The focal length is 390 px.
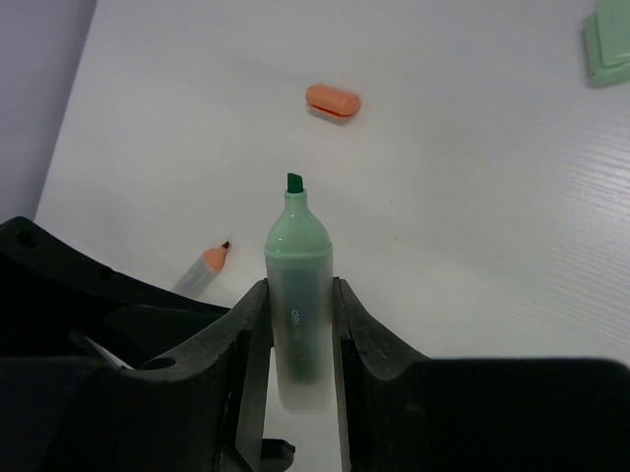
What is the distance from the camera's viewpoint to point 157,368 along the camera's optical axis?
0.071 metres

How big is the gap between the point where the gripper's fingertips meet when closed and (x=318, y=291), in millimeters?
17

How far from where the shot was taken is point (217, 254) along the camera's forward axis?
0.359 m

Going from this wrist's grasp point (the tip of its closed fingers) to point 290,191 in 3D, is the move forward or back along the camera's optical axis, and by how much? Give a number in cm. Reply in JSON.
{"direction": "back", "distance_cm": 2.6}

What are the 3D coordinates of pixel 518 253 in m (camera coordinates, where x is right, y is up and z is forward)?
(0.125, -0.009, 0.240)

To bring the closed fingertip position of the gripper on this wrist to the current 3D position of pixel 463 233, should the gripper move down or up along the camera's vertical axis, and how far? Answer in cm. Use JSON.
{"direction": "up", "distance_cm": 2.3}

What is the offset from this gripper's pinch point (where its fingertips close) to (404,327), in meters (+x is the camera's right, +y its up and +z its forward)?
(0.066, -0.043, 0.124)

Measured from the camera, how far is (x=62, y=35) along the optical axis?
530mm

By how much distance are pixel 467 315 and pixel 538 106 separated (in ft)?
0.455

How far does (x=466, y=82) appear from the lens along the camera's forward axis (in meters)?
0.264

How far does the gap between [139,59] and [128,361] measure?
41.0cm

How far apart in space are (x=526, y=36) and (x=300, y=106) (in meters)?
0.173

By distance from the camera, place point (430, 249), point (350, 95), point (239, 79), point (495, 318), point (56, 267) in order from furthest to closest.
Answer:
point (239, 79), point (350, 95), point (430, 249), point (495, 318), point (56, 267)

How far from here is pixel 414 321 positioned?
0.270 m

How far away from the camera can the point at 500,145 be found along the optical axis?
250 mm

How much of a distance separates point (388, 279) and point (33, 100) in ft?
1.829

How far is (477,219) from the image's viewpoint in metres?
0.254

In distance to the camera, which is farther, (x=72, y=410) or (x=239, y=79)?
(x=239, y=79)

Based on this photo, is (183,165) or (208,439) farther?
(183,165)

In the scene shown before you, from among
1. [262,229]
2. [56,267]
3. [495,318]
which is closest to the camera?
[56,267]

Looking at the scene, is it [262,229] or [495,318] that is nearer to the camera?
[495,318]

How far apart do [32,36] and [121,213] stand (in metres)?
0.282

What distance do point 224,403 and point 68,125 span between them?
600mm

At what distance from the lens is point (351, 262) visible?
29.8cm

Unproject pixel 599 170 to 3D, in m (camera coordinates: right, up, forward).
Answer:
(0.163, 0.039, 0.221)

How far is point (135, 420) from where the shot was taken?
45 mm

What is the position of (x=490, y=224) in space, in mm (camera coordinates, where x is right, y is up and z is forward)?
(112, 9, 249)
